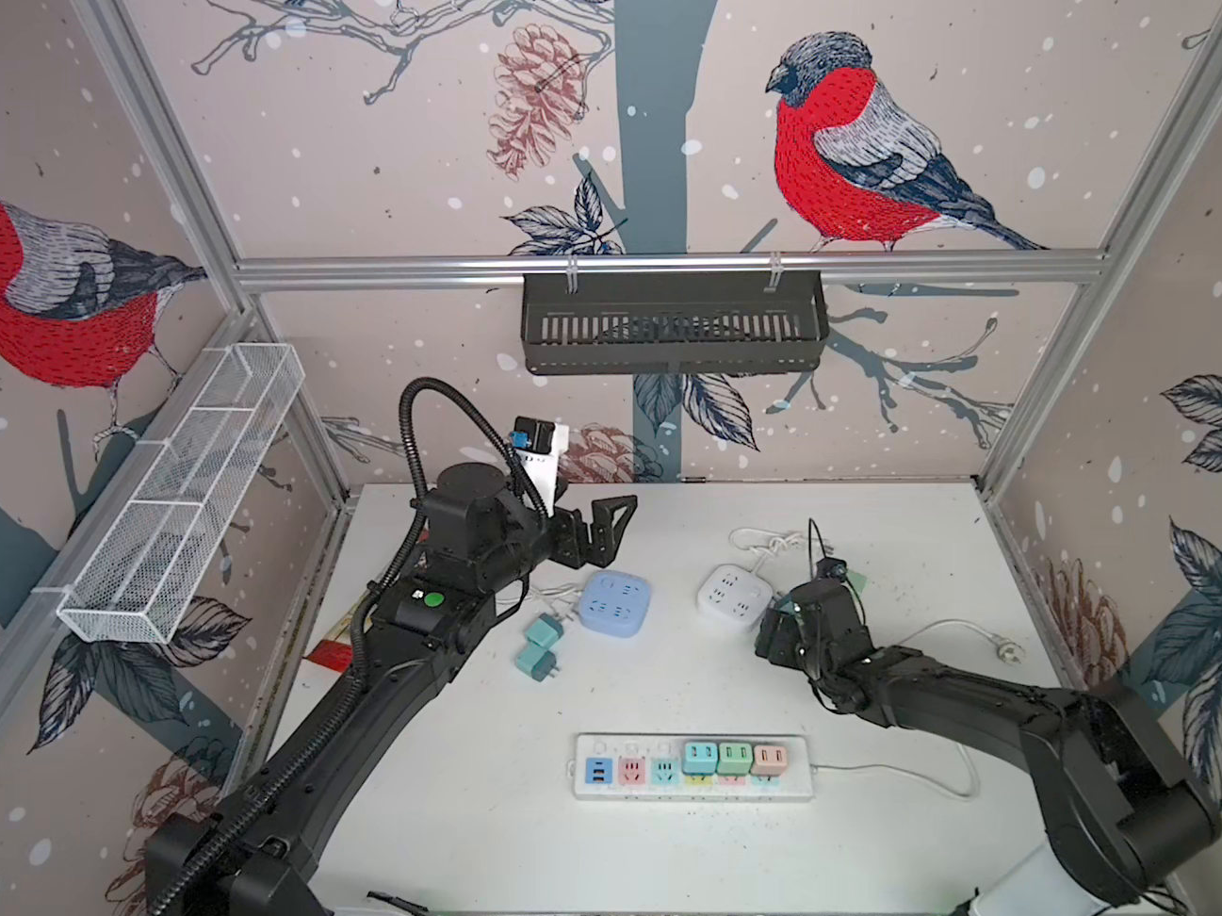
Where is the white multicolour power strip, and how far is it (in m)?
(651, 767), 0.875 m
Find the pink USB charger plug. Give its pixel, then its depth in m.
(770, 760), 0.833 m
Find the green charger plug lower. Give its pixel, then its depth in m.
(734, 758), 0.834 m
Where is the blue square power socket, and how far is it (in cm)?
(617, 603), 104.2 cm
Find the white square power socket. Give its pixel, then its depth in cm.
(741, 596), 104.4 cm
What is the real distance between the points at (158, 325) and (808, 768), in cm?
97.7
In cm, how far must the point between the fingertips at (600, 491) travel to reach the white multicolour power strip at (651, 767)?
36.9
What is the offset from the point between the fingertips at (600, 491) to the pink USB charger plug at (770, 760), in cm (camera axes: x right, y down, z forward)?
20.3, 32.2, 7.9
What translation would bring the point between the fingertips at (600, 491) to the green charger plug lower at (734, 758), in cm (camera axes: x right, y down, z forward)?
16.0, 31.8, 8.0
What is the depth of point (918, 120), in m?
0.834
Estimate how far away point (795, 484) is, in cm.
126.2
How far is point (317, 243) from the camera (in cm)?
93.4
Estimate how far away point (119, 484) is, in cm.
73.7
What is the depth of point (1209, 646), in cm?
78.3
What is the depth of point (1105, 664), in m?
0.972
